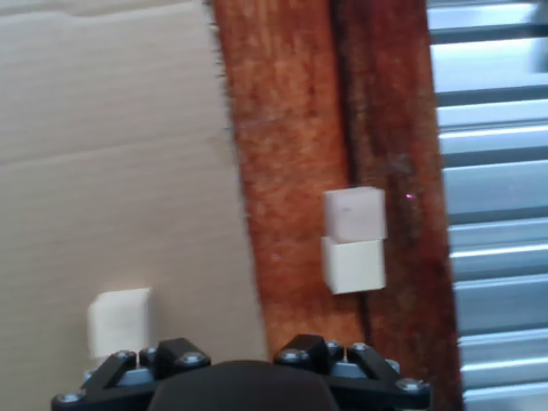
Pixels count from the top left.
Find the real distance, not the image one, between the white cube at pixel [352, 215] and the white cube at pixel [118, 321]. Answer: My estimate is 6.0 inches.
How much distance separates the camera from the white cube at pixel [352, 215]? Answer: The camera is 12.2 inches from the white cube at pixel [352, 215].
